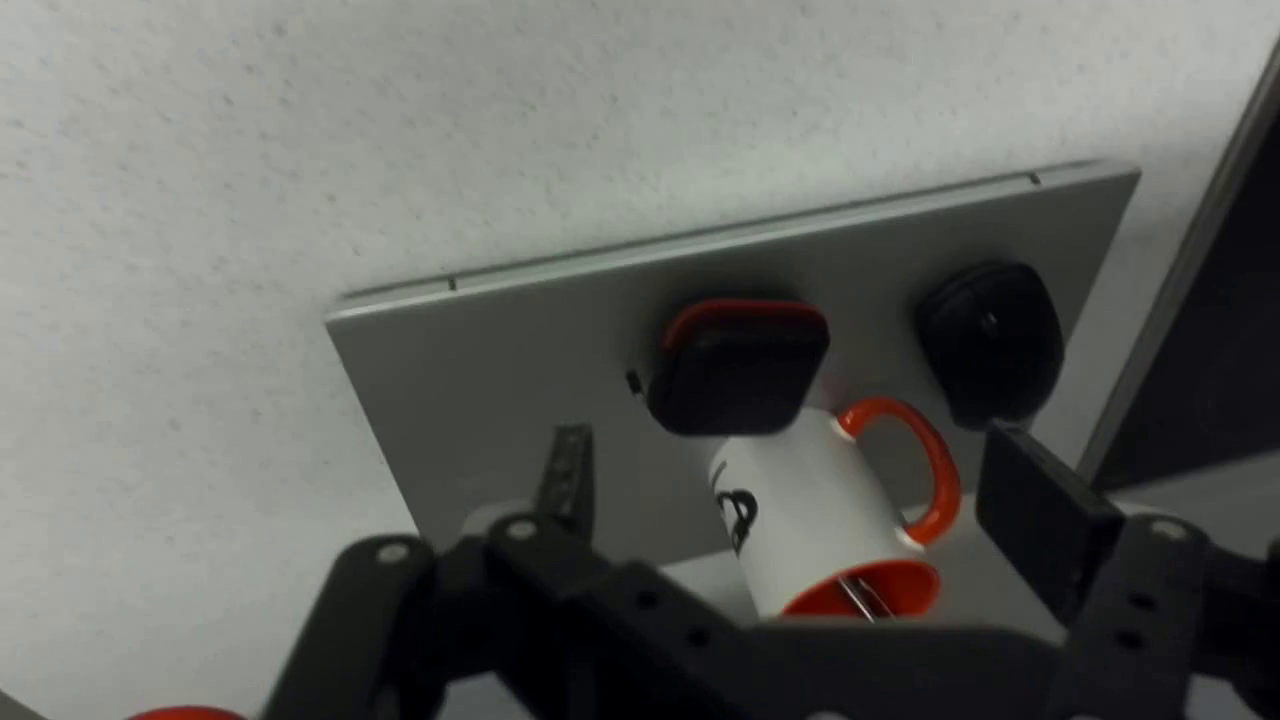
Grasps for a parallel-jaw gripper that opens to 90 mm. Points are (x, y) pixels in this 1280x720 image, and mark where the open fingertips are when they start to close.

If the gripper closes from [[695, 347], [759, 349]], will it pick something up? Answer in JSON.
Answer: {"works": false, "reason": "too_narrow"}

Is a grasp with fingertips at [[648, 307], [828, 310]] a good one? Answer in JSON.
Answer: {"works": true}

